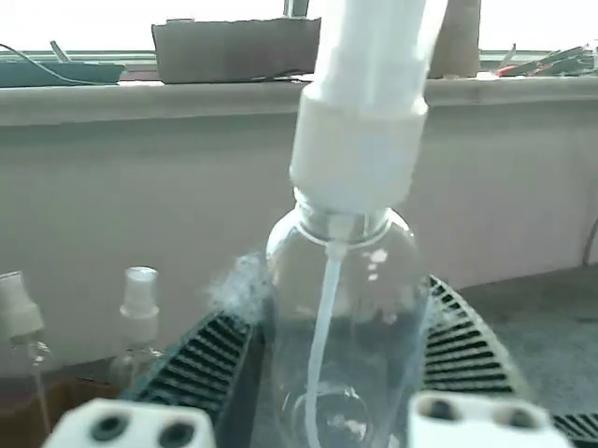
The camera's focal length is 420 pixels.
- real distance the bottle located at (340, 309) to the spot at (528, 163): 56 centimetres.
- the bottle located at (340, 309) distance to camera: 10 centimetres.
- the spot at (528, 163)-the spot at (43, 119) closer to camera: The spot at (43, 119).
